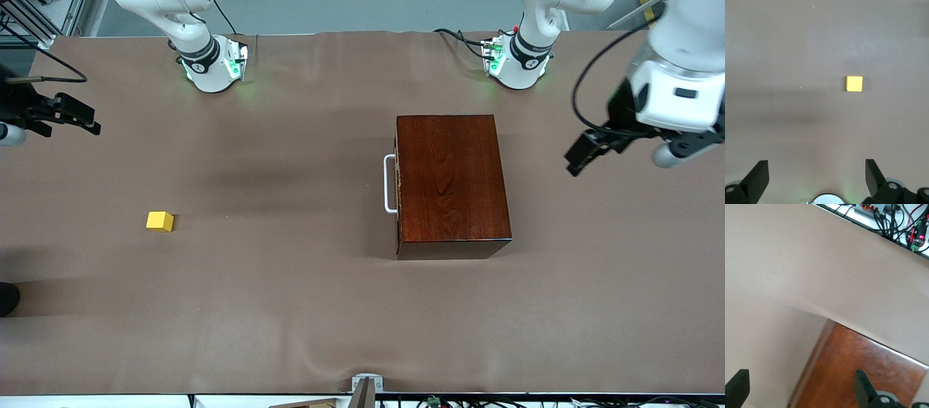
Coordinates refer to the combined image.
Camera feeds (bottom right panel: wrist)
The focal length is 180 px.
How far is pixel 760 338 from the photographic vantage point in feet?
2.058

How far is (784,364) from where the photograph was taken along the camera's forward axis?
0.631m

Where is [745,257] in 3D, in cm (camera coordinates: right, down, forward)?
(-29.7, -17.8, 63.2)

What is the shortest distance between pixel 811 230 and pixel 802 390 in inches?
20.95

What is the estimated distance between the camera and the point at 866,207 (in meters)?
0.637

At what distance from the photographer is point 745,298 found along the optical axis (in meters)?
0.628

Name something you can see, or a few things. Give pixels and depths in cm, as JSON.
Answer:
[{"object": "box", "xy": [841, 372], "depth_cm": 43.4}]

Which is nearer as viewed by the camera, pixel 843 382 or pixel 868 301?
pixel 843 382

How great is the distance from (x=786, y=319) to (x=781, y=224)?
0.345m

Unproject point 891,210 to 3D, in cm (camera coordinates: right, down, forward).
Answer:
(22.6, -33.4, 65.4)

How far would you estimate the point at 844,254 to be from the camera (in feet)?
2.164

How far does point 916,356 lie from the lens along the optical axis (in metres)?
0.670

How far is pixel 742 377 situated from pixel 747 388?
0.019 metres

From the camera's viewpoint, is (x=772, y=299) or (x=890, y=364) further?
(x=772, y=299)

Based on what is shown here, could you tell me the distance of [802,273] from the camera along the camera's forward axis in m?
0.646

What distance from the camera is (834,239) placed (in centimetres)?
65.8

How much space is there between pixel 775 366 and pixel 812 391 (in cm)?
25.1
